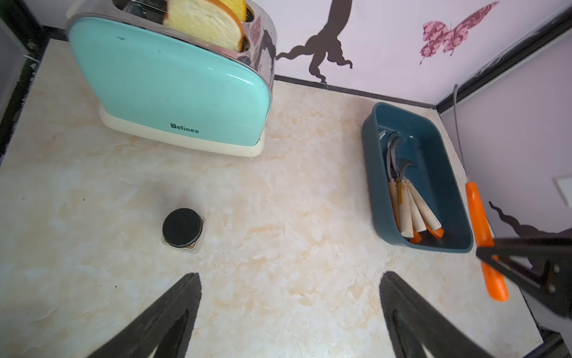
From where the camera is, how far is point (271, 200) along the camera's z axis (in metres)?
0.40

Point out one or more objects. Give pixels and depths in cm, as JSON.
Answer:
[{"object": "jar", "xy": [182, 227], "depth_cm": 23.6}, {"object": "toaster", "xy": [173, 90], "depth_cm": 25.9}, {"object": "orange sickle", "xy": [477, 211], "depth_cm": 26.8}, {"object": "counter", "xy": [293, 201], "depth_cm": 41.4}, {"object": "storage box", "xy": [371, 173], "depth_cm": 48.7}]

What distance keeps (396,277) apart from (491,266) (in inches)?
10.61

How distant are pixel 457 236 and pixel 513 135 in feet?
1.44

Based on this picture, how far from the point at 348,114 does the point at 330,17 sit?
0.22 meters

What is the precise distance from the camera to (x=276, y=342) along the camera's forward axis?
0.31 m

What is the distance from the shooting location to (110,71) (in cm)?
23.9

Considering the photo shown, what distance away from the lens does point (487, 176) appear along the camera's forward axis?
71.0 cm

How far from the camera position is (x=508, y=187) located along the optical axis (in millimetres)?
663

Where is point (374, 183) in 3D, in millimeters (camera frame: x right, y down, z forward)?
(203, 25, 472)

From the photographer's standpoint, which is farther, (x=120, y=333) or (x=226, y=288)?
(x=226, y=288)

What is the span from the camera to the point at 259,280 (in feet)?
1.10

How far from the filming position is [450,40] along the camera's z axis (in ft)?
1.87

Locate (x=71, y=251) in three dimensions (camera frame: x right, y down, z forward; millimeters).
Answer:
(-292, 102, 270)

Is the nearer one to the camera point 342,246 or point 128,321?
point 128,321

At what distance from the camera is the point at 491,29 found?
56.4cm

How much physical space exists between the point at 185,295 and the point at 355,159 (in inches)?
19.39

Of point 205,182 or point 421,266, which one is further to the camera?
point 421,266
